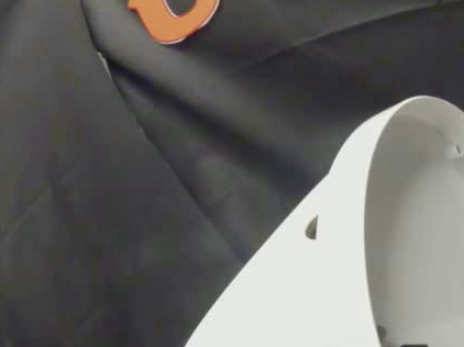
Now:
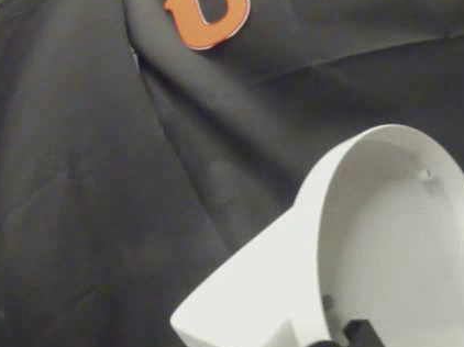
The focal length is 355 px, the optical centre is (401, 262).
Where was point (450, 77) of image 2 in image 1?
[448, 44]
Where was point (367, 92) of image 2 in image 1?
[360, 67]
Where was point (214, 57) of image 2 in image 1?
[188, 49]
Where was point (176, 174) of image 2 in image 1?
[165, 175]
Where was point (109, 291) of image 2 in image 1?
[114, 308]
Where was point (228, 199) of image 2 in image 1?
[223, 195]
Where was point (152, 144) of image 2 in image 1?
[135, 147]
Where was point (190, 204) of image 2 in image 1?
[185, 205]
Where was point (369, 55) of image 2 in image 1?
[358, 27]
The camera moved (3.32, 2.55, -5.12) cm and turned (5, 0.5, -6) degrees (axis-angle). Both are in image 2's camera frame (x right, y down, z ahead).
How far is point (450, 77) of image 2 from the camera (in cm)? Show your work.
Same point in image 1: (448, 44)
Lens distortion: too large to triangulate
Estimated depth ≈ 69.2 cm
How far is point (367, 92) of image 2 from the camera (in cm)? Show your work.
Same point in image 1: (360, 67)
Lens distortion: too large to triangulate
Estimated depth ≈ 74.7 cm
